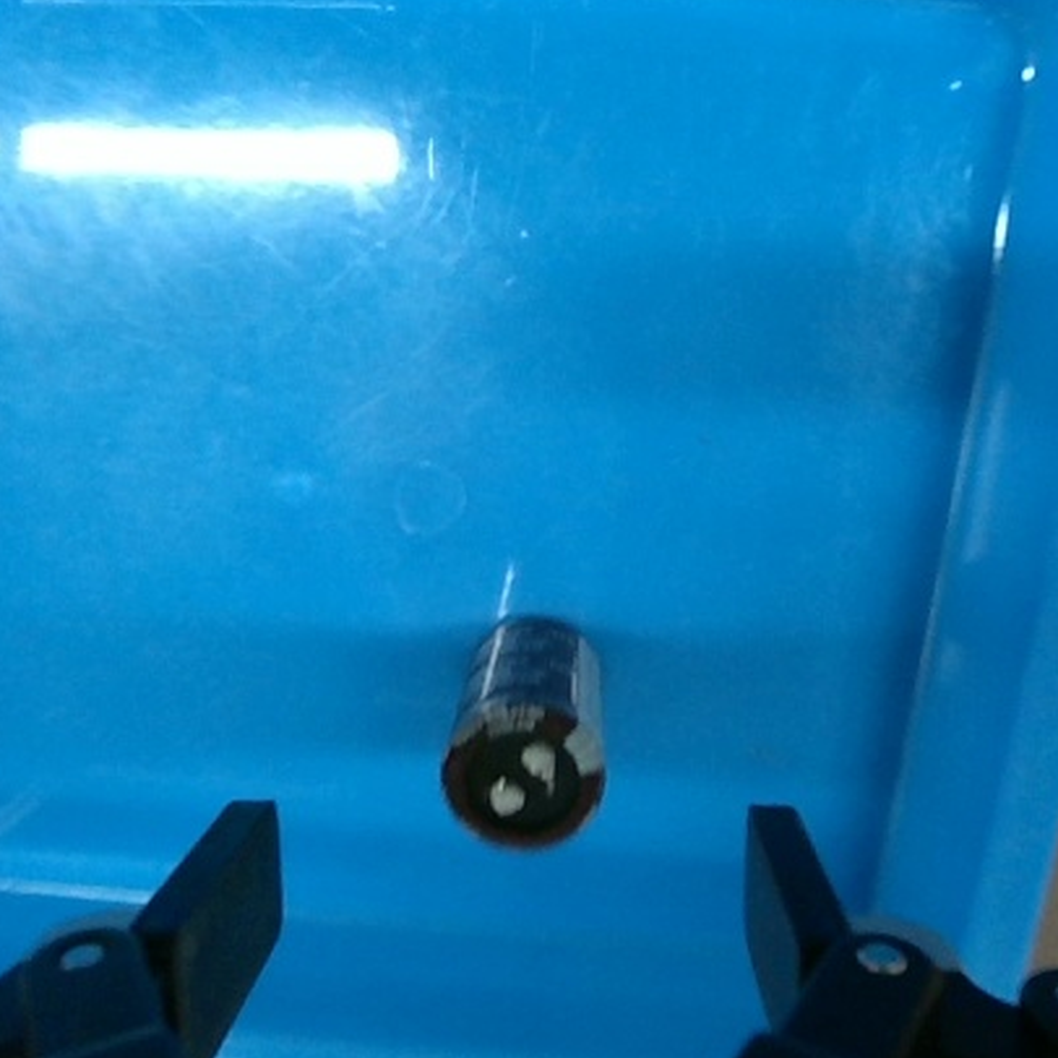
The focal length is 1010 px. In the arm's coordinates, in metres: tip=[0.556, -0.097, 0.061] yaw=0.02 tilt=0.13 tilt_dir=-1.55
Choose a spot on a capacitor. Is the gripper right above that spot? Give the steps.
Capacitor: pixel (527, 764)
Going straight down, the gripper lands at: (517, 810)
Gap right in the picture ~ 0.002 m
Gap up in the picture ~ 0.009 m
Picture right, in the arm's axes = (cos(yaw), sin(yaw)) = (cos(0.02), sin(0.02)) = (1.000, 0.020)
Picture up, in the arm's axes = (-sin(yaw), cos(yaw)) = (-0.020, 1.000)
Move = gap right * picture right + gap up * picture up = 0.002 * (1.000, 0.020) + 0.009 * (-0.020, 1.000) = (0.002, 0.009) m
Target = tip + move = (0.556, -0.097) + (0.002, 0.009) = (0.558, -0.088) m
Length of the move = sqrt(0.002**2 + 0.009**2) = 0.009 m
Lined up (within 0.02 m)? 0.009 < 0.02, so yes
